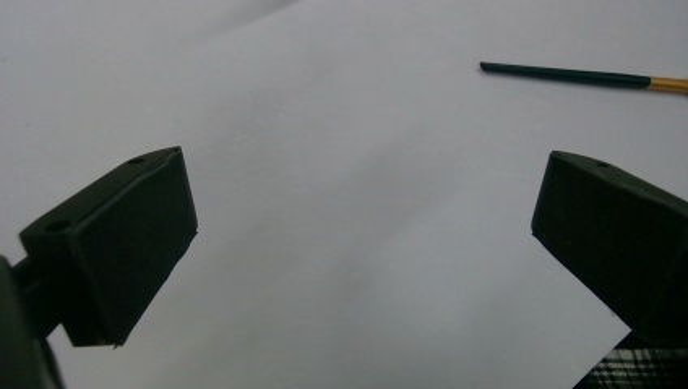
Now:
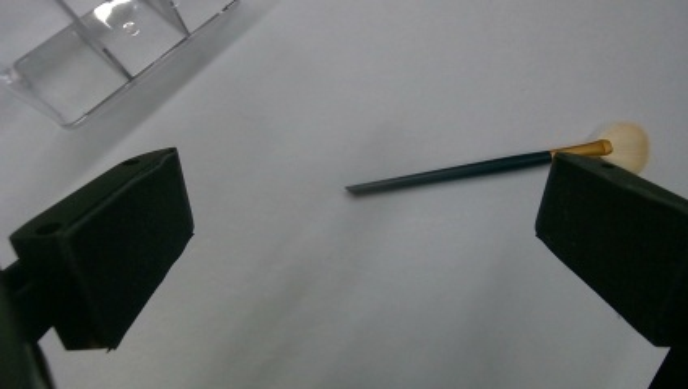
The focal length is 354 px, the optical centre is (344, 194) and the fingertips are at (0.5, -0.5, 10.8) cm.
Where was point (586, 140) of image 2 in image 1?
[684, 77]
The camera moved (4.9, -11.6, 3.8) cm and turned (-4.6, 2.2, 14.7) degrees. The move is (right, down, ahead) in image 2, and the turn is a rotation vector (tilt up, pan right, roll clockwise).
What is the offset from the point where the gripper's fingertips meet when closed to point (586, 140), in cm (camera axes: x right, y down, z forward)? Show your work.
In image 1: (684, 77)
Lens distortion: small
Without the rotation = (684, 77) rotated by (4.6, -2.2, -14.7) degrees = (628, -33)
Disparity in y = -33 - 140 = -173 px
Pixels from centre = -33 - 194 = -227 px
Depth = (focal length * move down - pixels from centre * move ahead) / disparity = (354 * (-11.6) - (-227) * 3.8) / (-173) = (-4106.4 - (-862.6)) / (-173) = -3243.8 / (-173) = 18.8 cm
Right of the camera ~ 13.0 cm
Down from the camera ~ -2.9 cm
From the fingertips = (right, down, depth) - fingertips = (13.0, -2.9, 18.8) - (0.5, -0.5, 10.8) = (12.5, -2.4, 8.0) cm
Between the fingers? no
